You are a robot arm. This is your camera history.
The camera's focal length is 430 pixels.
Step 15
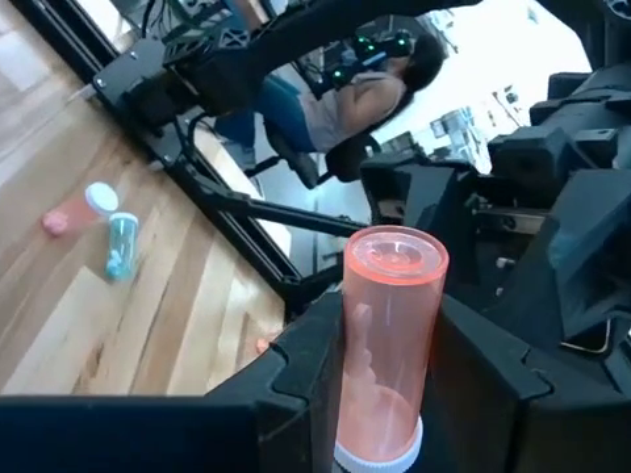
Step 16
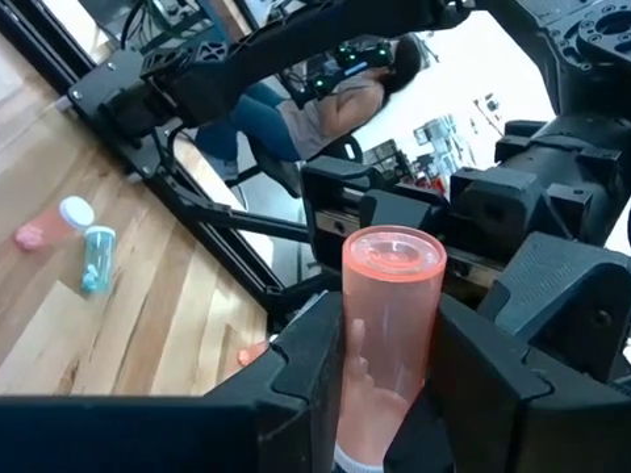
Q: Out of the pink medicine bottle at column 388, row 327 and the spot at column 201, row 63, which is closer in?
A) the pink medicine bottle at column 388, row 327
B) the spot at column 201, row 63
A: A)
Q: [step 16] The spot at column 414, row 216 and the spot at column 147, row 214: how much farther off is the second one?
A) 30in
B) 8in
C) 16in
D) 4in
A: C)
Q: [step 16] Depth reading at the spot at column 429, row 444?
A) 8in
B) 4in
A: B)
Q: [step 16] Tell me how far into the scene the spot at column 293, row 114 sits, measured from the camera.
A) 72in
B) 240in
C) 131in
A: A)
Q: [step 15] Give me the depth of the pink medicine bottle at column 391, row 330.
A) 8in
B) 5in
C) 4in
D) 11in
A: C)
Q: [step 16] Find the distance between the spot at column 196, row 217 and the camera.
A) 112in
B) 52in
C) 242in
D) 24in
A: D)
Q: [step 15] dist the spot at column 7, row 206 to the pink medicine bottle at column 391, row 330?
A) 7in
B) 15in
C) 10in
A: B)
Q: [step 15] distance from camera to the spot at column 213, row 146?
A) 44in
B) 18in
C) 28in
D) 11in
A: C)
